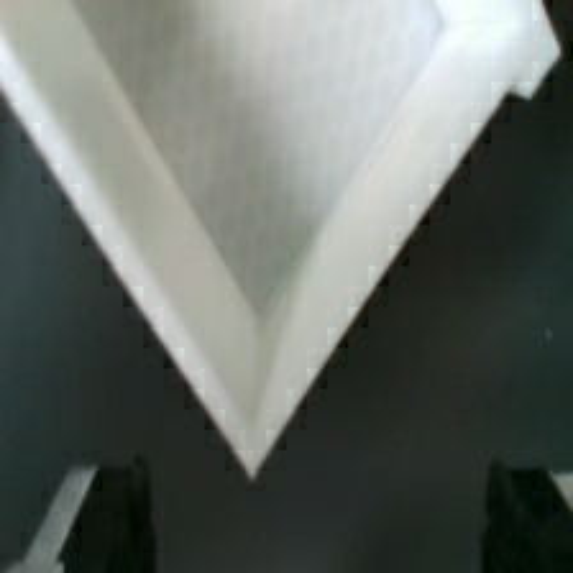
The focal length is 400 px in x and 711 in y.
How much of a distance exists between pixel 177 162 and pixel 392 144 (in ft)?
0.216

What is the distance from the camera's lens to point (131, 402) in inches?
5.58

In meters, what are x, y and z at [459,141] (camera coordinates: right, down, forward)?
(0.037, -0.017, 0.090)

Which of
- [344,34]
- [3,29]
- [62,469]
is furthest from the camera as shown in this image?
[62,469]

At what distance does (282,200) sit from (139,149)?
4.4cm

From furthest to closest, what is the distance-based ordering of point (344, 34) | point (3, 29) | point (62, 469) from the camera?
point (62, 469)
point (344, 34)
point (3, 29)

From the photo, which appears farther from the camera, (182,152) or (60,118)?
(182,152)

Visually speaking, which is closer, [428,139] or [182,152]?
[428,139]

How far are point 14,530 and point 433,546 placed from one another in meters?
0.158

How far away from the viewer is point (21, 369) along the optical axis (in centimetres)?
13.8

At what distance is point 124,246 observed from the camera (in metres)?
0.092

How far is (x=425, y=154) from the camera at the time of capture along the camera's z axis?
96mm

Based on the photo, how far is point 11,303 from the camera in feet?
0.439

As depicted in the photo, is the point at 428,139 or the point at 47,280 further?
the point at 47,280

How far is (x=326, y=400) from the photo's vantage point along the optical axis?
5.67 inches

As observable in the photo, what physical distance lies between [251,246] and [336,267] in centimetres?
3.4

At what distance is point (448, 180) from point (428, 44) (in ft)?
0.083

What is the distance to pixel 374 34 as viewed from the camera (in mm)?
121

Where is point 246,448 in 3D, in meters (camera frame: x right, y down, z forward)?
(-0.011, 0.023, 0.098)

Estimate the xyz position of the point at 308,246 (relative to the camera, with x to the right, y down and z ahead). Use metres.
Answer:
(0.006, -0.006, 0.132)

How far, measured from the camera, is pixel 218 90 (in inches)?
4.83

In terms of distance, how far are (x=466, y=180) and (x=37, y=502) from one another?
0.536 ft

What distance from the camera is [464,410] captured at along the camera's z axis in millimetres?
146
